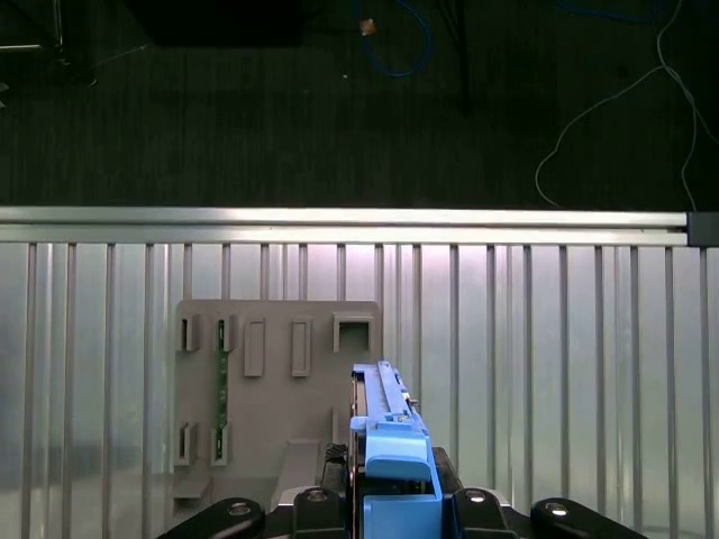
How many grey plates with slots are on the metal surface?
There is one grey plate.
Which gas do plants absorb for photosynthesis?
Carbon dioxide
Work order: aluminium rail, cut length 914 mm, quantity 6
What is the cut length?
914 mm
Distance, point (111, 47) to the spot near (389, 440)? Tell me briefly.
I get 59 in.
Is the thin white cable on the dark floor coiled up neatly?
No, it lies loose in a curve on the floor.
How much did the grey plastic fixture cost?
Can't tell from the photo.
Which one is farther, camera-wise: point (685, 252) or the spot near (389, 440)? Tell me briefly.
Point (685, 252).
Camera-to-point (189, 149) range? Tell me briefly.
Maybe 50 in.
depth of point (630, 174)
Tell me briefly.
It's 52 in away.
